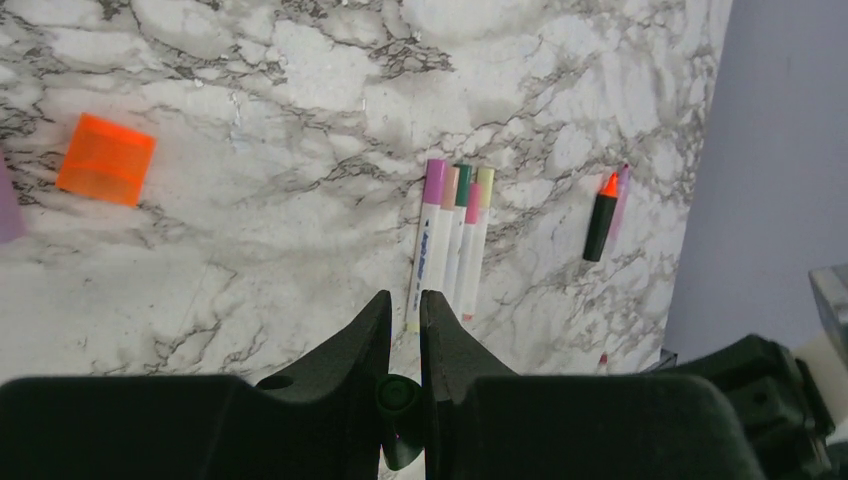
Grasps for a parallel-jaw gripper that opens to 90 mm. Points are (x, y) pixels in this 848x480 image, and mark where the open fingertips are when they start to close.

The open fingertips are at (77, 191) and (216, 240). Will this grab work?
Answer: No

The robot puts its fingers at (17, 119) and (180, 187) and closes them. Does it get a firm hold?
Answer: Yes

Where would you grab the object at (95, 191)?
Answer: [[28, 136], [170, 181]]

